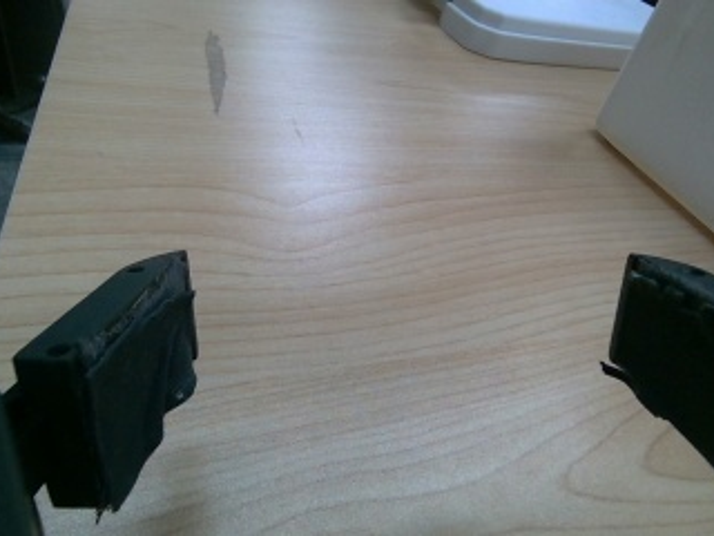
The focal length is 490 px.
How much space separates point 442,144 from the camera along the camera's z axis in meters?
0.281

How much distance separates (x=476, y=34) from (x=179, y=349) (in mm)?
396

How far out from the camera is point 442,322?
0.182 meters

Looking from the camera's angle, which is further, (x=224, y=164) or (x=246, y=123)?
(x=246, y=123)

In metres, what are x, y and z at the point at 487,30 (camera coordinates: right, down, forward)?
(0.106, -0.193, 0.392)

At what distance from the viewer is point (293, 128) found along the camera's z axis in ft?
0.851

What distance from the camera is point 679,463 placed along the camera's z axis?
0.158 metres

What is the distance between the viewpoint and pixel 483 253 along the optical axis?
21.5cm

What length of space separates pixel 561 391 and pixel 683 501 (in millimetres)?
46

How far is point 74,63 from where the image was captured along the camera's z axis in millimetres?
262

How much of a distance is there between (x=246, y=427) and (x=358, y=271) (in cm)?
7.7

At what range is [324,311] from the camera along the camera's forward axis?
0.174 m

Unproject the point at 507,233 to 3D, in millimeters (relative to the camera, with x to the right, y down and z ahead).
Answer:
(71, -16, 230)

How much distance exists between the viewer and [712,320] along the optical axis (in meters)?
0.078

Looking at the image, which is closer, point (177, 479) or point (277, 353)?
point (177, 479)

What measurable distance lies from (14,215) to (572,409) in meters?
0.211

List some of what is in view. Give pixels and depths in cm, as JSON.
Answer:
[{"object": "lid", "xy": [541, 21], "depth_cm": 39.2}]

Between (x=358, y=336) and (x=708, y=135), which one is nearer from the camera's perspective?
(x=358, y=336)
